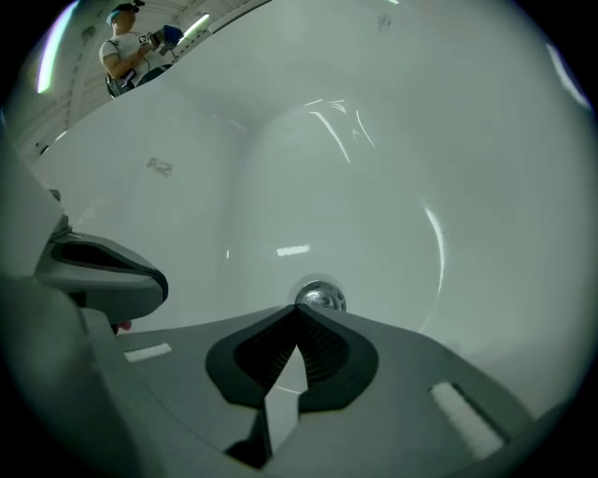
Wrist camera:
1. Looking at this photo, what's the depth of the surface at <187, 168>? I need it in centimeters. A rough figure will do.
30
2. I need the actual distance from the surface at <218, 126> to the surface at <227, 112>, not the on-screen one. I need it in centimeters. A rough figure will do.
12
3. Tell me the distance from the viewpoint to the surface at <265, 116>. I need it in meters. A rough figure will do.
0.51
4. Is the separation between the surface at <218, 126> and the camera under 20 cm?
No.
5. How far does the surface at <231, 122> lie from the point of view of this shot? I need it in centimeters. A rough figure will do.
47
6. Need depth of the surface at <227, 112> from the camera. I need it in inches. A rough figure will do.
18
